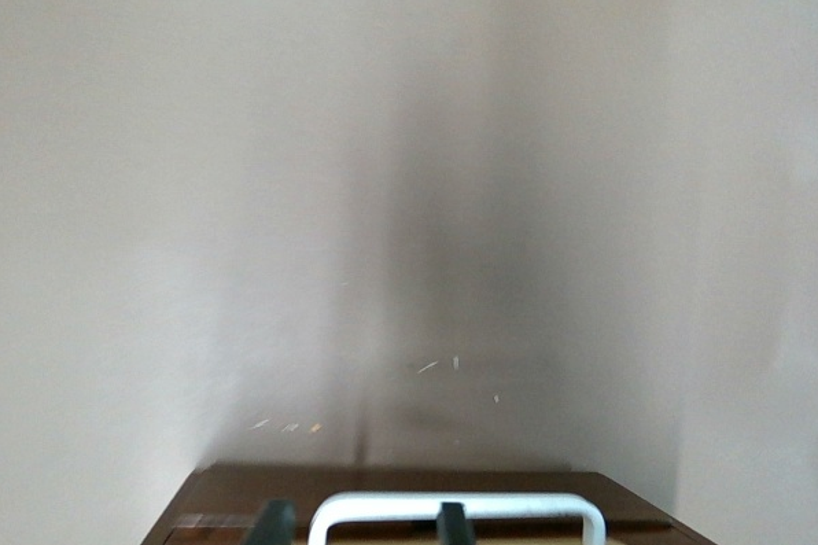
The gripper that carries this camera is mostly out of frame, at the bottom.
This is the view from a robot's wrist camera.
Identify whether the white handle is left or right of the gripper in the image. left
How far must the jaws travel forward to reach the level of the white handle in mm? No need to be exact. 120mm
